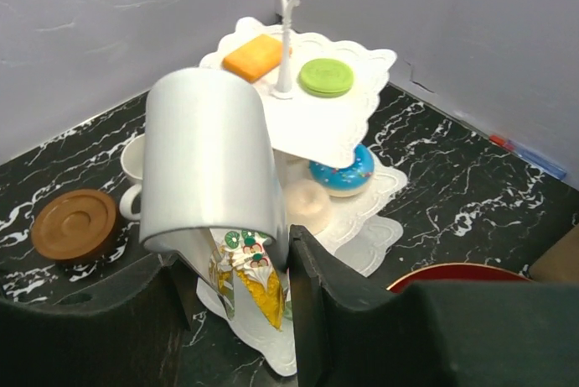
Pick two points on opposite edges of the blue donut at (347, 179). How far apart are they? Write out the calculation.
Real size ≈ 6.2 cm
Edges: (317, 181), (373, 161)
Apparent size = √((373 - 317)² + (181 - 161)²) = 59 px
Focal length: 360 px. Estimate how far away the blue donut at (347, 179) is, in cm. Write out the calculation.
Depth = focal length × real size / apparent size = 360 × 6.2 / 59 = 37.8 cm
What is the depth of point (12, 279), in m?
0.471
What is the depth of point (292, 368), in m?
0.385
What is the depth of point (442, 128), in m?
0.622
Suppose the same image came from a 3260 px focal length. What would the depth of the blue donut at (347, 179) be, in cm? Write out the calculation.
Depth = focal length × real size / apparent size = 3260 × 6.2 / 59 = 342.6 cm
